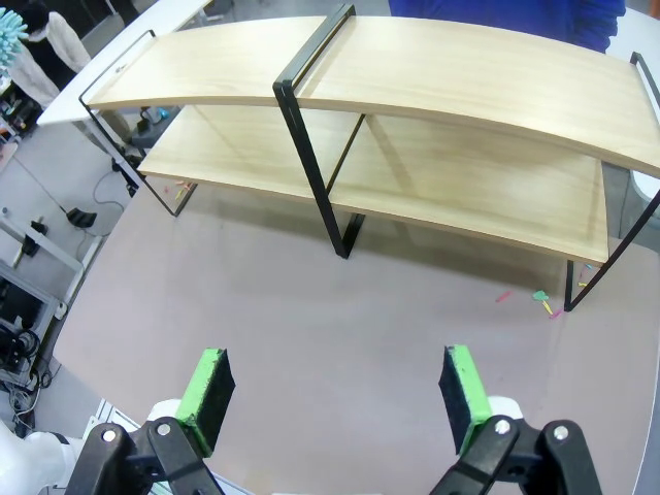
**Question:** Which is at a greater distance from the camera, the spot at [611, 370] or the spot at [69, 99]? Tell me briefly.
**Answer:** the spot at [69, 99]

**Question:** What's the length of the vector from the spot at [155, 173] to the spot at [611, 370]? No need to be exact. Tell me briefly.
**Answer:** Straight line: 34 inches.

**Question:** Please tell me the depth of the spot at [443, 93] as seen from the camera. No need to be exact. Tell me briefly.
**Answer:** 13 inches.

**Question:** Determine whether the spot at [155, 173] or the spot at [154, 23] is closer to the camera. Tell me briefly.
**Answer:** The spot at [155, 173].

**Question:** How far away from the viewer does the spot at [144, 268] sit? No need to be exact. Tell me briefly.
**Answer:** Roughly 29 inches.

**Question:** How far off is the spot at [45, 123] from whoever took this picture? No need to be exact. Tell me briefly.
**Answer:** Roughly 52 inches from the viewpoint.

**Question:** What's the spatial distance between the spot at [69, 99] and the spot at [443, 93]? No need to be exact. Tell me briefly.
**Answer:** ~71 inches

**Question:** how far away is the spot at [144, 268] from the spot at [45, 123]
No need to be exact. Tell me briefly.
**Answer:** Around 51 inches.

